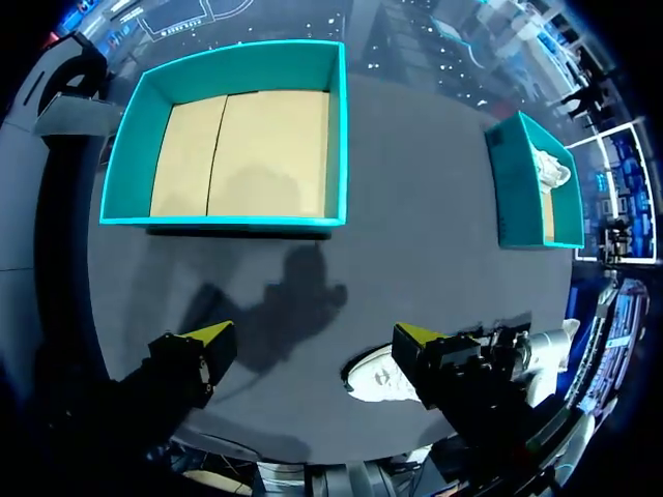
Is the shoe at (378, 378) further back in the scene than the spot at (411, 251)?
no
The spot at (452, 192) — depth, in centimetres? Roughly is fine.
39 centimetres
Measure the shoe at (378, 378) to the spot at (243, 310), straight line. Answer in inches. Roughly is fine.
10 inches
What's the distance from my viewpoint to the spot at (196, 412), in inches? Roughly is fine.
13 inches
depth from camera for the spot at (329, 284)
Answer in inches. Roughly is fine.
14 inches
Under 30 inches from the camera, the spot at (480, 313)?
yes
